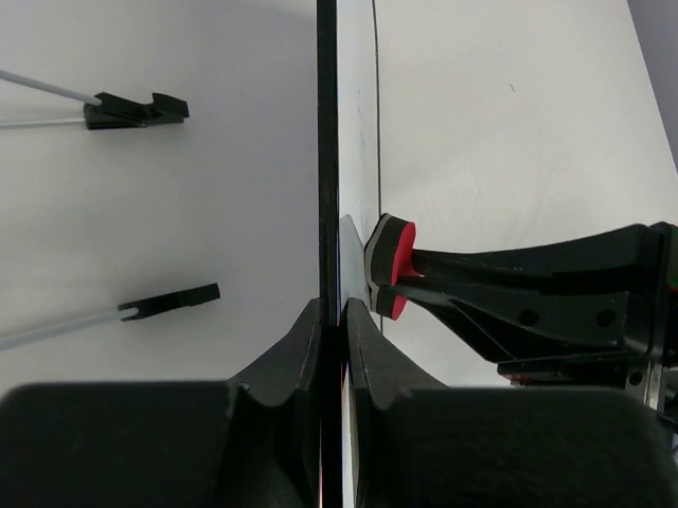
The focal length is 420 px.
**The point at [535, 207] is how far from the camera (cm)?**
50.3 centimeters

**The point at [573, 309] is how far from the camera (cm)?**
18.2 centimeters

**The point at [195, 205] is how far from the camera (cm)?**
34.2 centimeters

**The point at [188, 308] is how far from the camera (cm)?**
33.7 centimeters

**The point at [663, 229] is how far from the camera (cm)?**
17.4 centimeters

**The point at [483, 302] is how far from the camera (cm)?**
21.1 centimeters

